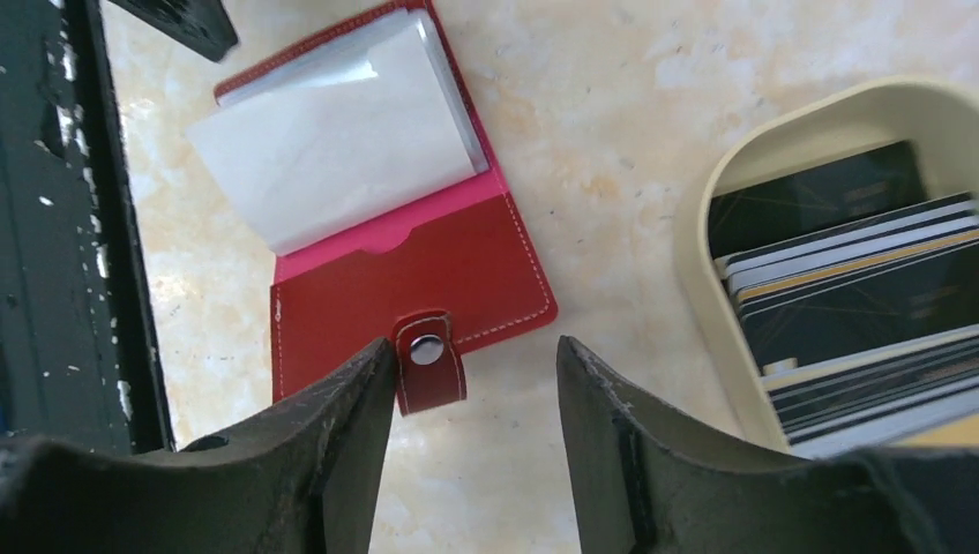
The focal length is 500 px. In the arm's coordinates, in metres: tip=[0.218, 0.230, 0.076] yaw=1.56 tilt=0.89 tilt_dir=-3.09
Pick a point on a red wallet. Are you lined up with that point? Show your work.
Red wallet: pixel (430, 271)
Going straight down, the gripper lands at: (480, 344)
Offset right in the picture: about -0.020 m
Offset up in the picture: about 0.024 m
Picture right, in the arm's axes = (cos(yaw), sin(yaw)) = (cos(1.56), sin(1.56)) = (0.011, 1.000)
Picture up, in the arm's axes = (-sin(yaw), cos(yaw)) = (-1.000, 0.011)
Move = offset right * picture right + offset up * picture up = -0.020 * (0.011, 1.000) + 0.024 * (-1.000, 0.011) = (-0.024, -0.020) m
New position = tip + move = (0.218, 0.230) + (-0.024, -0.020) = (0.194, 0.210) m
Distance to move = sqrt((-0.024)^2 + (-0.020)^2) = 0.031 m
Lined up (within 0.02 m)? 0.031 >= 0.02, so no
